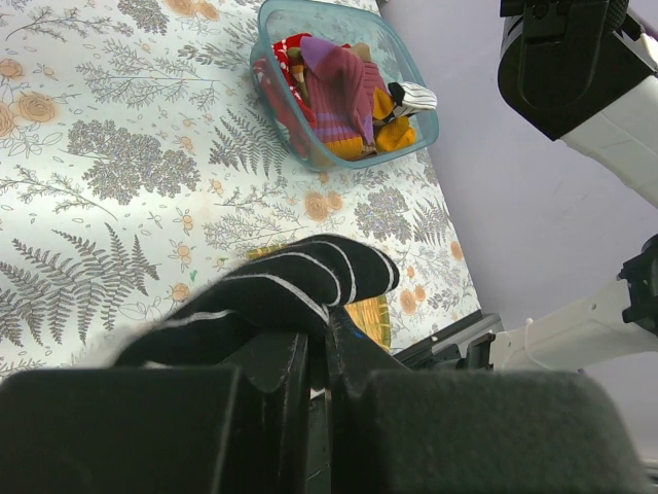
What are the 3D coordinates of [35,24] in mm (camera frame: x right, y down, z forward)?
(-274, -217, 383)

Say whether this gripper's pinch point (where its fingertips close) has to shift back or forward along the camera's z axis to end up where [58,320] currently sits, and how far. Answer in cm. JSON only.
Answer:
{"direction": "forward", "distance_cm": 17.9}

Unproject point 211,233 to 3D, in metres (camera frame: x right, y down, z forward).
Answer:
(-0.121, -0.019, 0.446)

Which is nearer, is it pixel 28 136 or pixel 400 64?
pixel 28 136

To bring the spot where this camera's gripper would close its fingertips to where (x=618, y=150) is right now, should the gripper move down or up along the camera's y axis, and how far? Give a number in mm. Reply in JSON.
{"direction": "up", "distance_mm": 78}

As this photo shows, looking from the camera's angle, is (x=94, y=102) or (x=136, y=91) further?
(x=136, y=91)

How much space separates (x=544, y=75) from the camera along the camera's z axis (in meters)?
0.208

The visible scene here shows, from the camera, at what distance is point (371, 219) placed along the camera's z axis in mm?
645

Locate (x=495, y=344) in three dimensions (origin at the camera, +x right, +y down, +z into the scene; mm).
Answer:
(224, 120, 516)

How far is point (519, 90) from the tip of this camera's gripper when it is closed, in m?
0.169

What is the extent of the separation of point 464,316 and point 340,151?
40.5 centimetres

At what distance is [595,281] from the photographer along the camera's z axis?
2.280ft

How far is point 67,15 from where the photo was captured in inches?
16.00

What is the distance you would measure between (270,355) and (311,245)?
50mm

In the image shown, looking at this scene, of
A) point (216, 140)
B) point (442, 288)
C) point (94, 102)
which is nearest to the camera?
point (94, 102)

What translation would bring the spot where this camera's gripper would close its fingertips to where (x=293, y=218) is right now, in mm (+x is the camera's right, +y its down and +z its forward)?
(-35, -60, 385)

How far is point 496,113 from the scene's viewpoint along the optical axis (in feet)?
2.557

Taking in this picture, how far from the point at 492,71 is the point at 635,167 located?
2.030 ft

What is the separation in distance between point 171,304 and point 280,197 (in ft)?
0.670

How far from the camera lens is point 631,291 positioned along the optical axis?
0.355 meters

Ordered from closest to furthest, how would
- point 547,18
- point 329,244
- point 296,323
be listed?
point 296,323 < point 329,244 < point 547,18

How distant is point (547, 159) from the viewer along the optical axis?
726 mm

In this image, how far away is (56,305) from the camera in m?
0.330

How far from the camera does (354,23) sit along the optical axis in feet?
2.236

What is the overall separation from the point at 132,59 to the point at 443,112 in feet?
2.060

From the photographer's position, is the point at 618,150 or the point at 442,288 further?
the point at 442,288

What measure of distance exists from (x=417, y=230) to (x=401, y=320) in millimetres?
185
